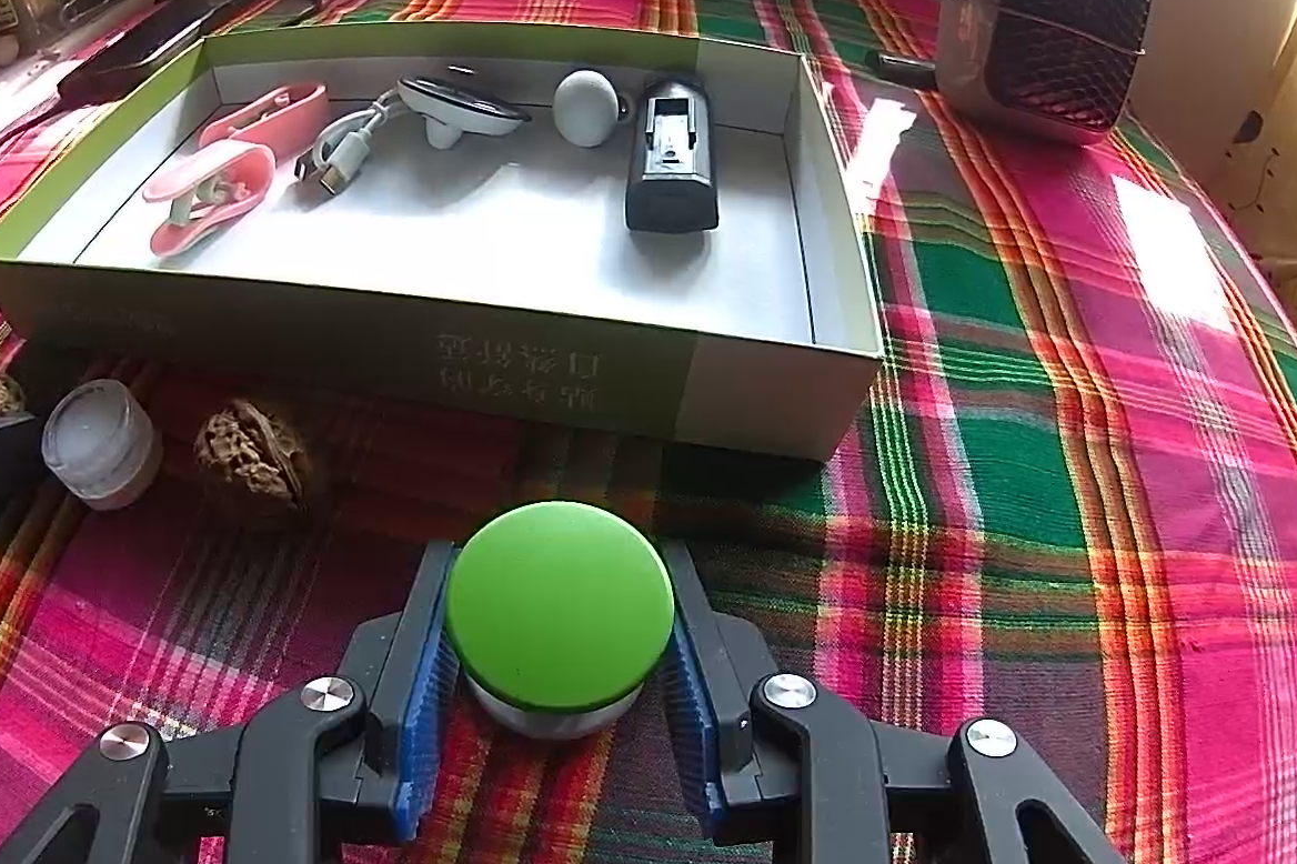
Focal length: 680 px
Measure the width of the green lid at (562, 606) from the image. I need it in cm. 3.2 cm
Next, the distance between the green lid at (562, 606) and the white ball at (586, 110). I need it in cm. 17.0 cm
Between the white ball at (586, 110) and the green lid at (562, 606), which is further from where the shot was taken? the white ball
